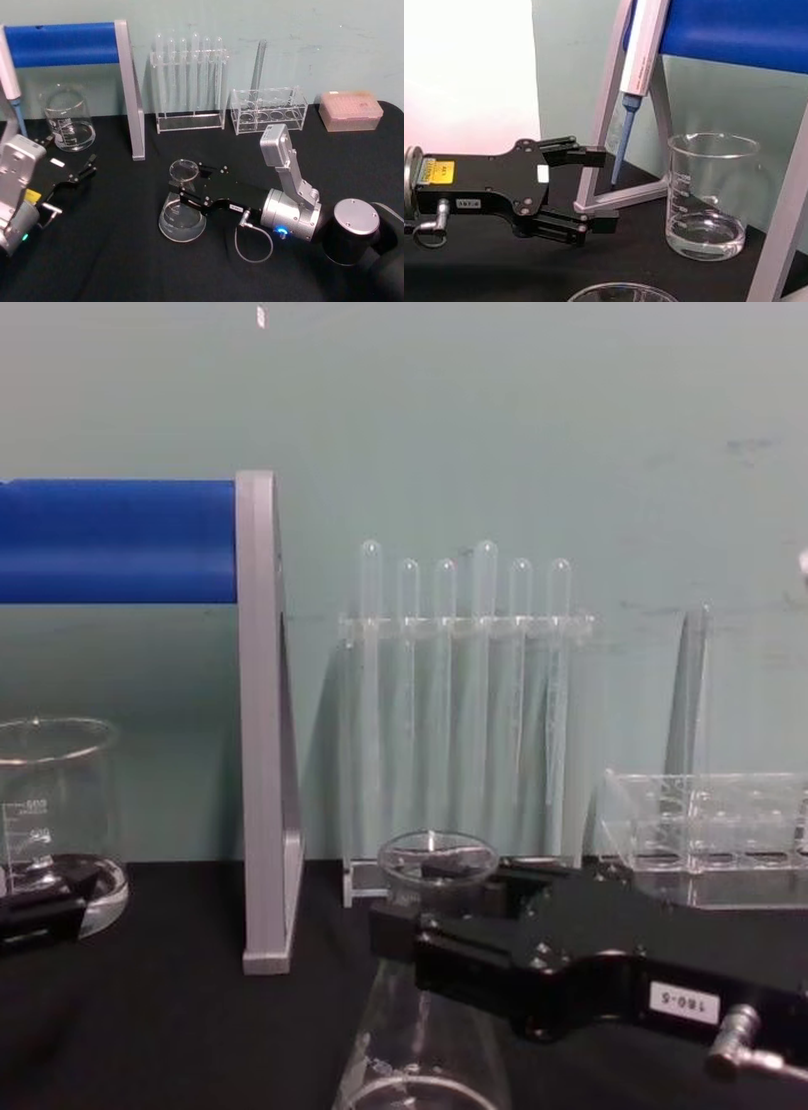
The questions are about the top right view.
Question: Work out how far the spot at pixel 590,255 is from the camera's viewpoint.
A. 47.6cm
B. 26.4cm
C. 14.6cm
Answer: A. 47.6cm

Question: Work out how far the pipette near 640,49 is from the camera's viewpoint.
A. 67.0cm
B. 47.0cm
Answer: B. 47.0cm

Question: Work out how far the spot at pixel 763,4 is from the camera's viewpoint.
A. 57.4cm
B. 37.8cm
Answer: B. 37.8cm

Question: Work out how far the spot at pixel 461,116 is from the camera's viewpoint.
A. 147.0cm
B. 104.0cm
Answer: B. 104.0cm

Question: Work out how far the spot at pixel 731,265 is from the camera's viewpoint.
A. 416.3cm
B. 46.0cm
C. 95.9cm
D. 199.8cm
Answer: B. 46.0cm

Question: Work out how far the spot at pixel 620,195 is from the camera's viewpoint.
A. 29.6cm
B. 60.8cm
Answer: B. 60.8cm

